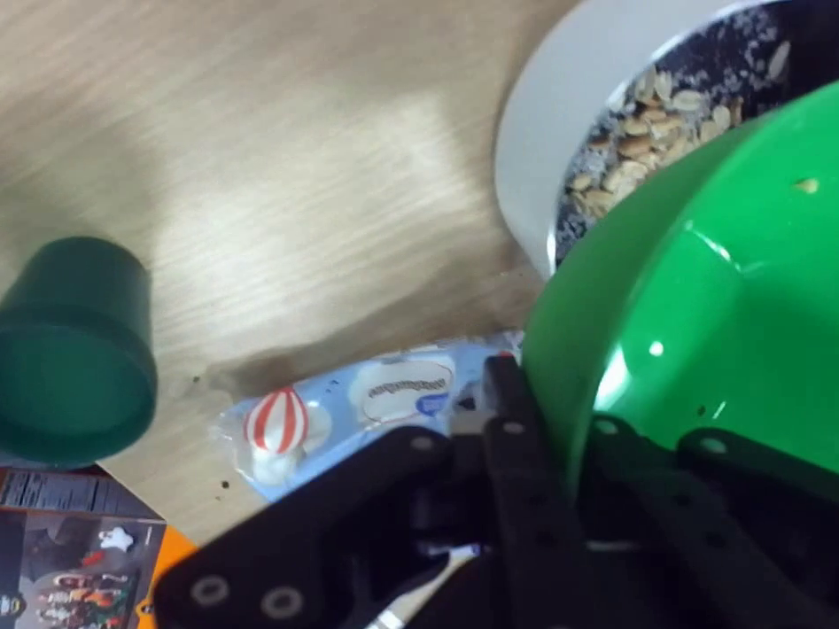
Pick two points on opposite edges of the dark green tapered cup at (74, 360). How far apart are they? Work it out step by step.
True span ~ 9.7 cm
Edges: (5, 449), (146, 271)
Apparent span = sqrt((146 - 5)**2 + (449 - 271)**2) = 227 px
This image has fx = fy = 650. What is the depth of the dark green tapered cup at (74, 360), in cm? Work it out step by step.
Depth = focal length * true span / apparent span = 650 * 9.7 / 227 = 27.8 cm
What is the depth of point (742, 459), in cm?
11.5
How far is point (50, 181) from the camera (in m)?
0.29
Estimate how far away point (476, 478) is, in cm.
12.1
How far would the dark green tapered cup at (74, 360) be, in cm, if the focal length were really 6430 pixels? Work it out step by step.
Depth = focal length * true span / apparent span = 6430 * 9.7 / 227 = 274.8 cm
